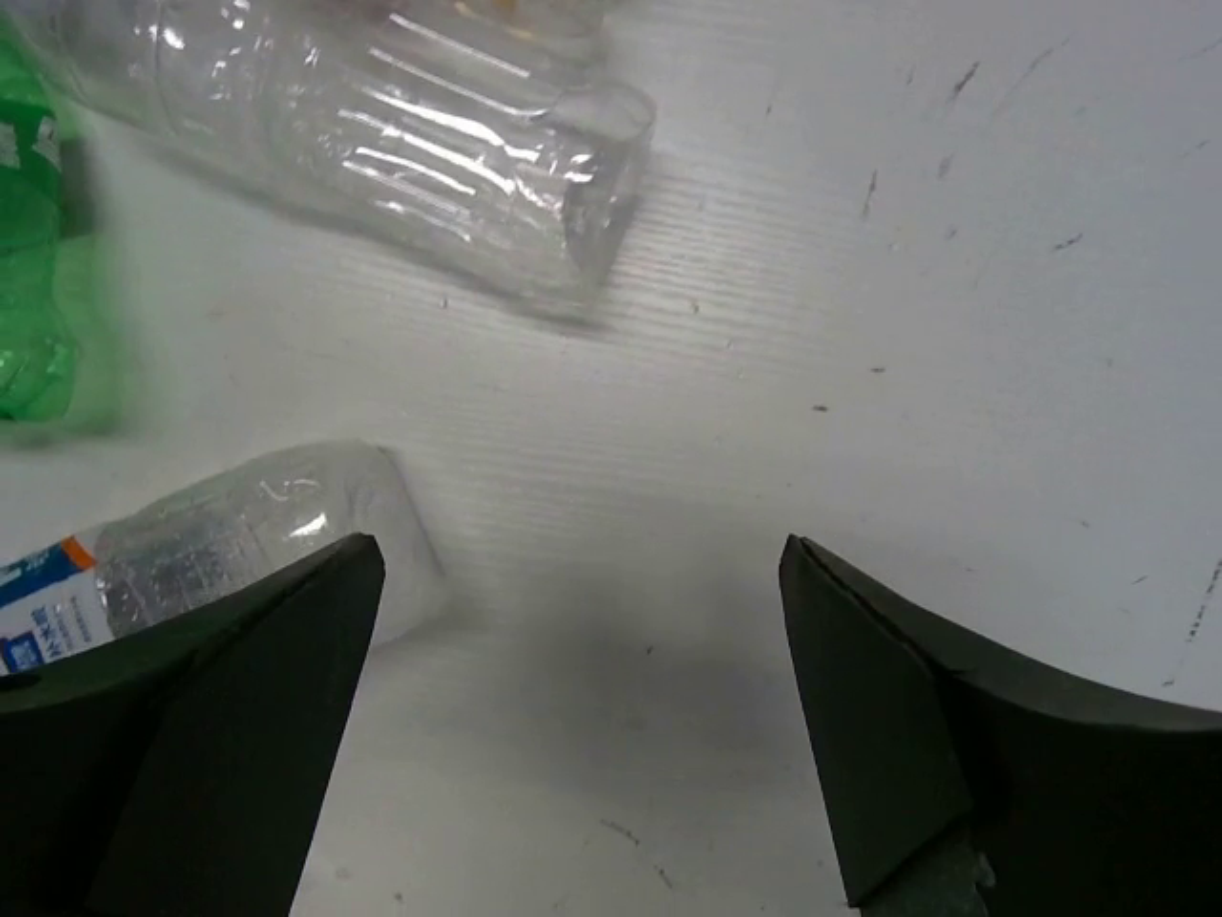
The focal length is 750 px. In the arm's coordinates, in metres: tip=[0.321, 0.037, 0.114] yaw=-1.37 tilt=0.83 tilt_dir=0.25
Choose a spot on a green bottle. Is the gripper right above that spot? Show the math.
Green bottle: at (35, 339)
Where the gripper would land: (608, 501)
Error right in the image: about -0.163 m
Error up in the image: about 0.048 m
Image right, in the arm's axes = (cos(yaw), sin(yaw)) = (cos(-1.37), sin(-1.37)) = (0.199, -0.980)
Image up, in the arm's axes = (-sin(yaw), cos(yaw)) = (0.980, 0.199)
Move = error right * image right + error up * image up = -0.163 * (0.199, -0.980) + 0.048 * (0.980, 0.199) = (0.015, 0.169) m
New position = tip + move = (0.321, 0.037) + (0.015, 0.169) = (0.336, 0.206) m
Length of the move = sqrt(0.015^2 + 0.169^2) = 0.170 m
Lined up (within 0.02 m)? 0.170 >= 0.02, so no
